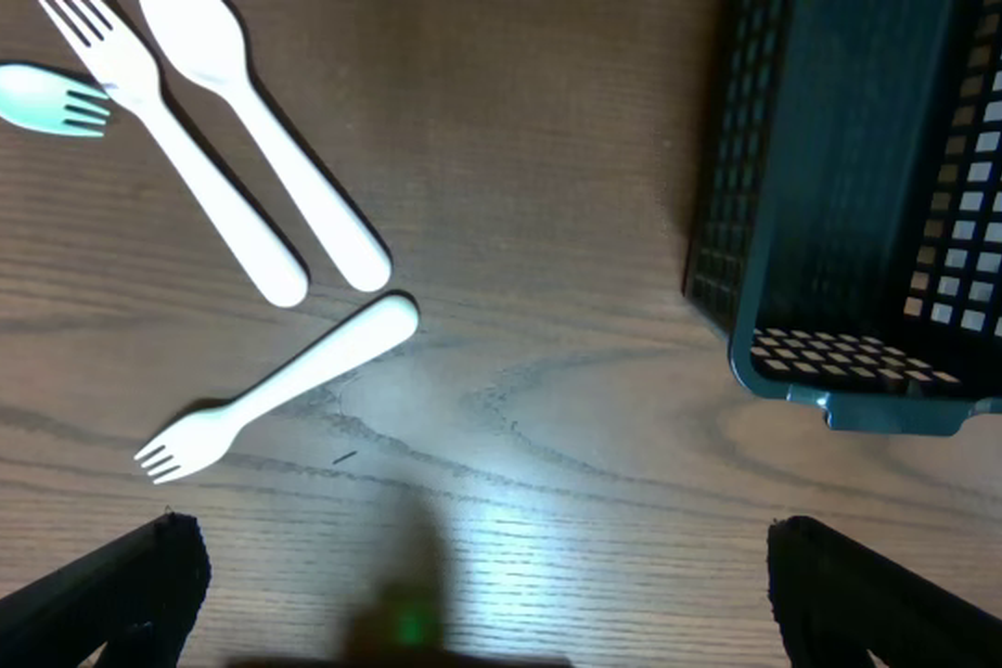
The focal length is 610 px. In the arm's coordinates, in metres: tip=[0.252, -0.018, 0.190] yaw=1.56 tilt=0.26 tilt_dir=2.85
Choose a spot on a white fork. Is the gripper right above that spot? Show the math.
White fork: at (195, 442)
Spot straight below the gripper: (444, 319)
Error right in the picture ≈ -0.123 m
Error up in the picture ≈ -0.062 m
Picture right, in the arm's axes = (cos(yaw), sin(yaw)) = (cos(1.56), sin(1.56)) = (0.011, 1.000)
Picture up, in the arm's axes = (-sin(yaw), cos(yaw)) = (-1.000, 0.011)
Move = error right * picture right + error up * picture up = -0.123 * (0.011, 1.000) + (-0.062) * (-1.000, 0.011) = (0.061, -0.124) m
Target = tip + move = (0.252, -0.018) + (0.061, -0.124) = (0.313, -0.142) m
Length of the move = sqrt(0.061^2 + (-0.124)^2) = 0.138 m
Lined up (within 0.02 m)? 0.138 >= 0.02, so no
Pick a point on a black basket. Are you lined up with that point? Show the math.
Black basket: at (878, 262)
Spot straight below the gripper: (444, 319)
Error right in the picture ≈ 0.214 m
Error up in the picture ≈ 0.030 m
Picture right, in the arm's axes = (cos(yaw), sin(yaw)) = (cos(1.56), sin(1.56)) = (0.011, 1.000)
Picture up, in the arm's axes = (-sin(yaw), cos(yaw)) = (-1.000, 0.011)
Move = error right * picture right + error up * picture up = 0.214 * (0.011, 1.000) + 0.030 * (-1.000, 0.011) = (-0.028, 0.214) m
Target = tip + move = (0.252, -0.018) + (-0.028, 0.214) = (0.224, 0.196) m
Length of the move = sqrt((-0.028)^2 + 0.214^2) = 0.216 m
Lined up (within 0.02 m)? 0.216 >= 0.02, so no
